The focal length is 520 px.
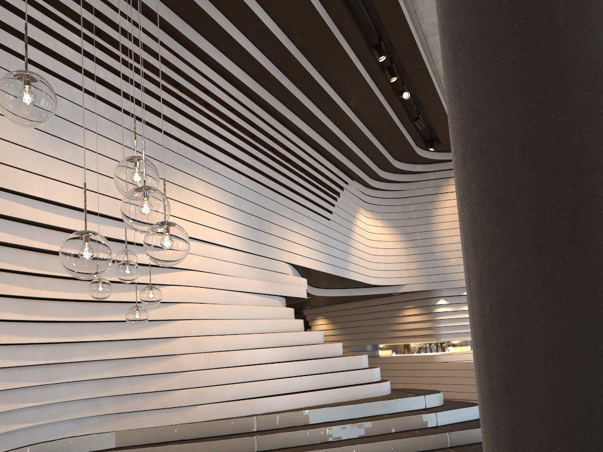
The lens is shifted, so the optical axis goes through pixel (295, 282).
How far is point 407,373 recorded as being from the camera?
13.9 metres

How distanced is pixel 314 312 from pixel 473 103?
1593cm

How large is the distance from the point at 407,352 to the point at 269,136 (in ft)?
27.2

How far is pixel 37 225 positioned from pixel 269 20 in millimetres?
4125

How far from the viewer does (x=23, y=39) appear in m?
4.05

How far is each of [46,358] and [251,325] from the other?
7.97ft

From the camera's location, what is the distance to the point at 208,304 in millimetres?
5792

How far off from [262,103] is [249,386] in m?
4.30

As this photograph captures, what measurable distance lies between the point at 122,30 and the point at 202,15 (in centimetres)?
108

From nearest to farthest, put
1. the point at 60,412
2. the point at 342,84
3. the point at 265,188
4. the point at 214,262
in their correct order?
the point at 60,412
the point at 214,262
the point at 265,188
the point at 342,84

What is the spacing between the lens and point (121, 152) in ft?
15.8

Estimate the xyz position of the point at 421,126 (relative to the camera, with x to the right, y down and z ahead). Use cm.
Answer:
(252, -311, 1034)

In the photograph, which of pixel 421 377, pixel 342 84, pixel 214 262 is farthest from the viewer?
pixel 421 377

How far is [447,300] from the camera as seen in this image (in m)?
12.8

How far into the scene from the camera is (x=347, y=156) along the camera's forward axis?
10772 mm

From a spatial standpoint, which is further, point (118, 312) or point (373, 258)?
point (373, 258)

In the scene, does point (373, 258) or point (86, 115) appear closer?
point (86, 115)

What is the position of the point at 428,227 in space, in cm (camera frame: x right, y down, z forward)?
(327, -134, 1270)

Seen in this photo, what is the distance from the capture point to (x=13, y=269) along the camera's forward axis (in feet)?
12.8

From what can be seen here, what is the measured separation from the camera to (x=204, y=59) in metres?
6.46

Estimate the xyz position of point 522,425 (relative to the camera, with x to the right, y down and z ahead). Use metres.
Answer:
(0.28, 0.18, 0.64)

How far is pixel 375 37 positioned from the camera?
7.73m

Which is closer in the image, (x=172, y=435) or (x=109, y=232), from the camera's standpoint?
(x=109, y=232)
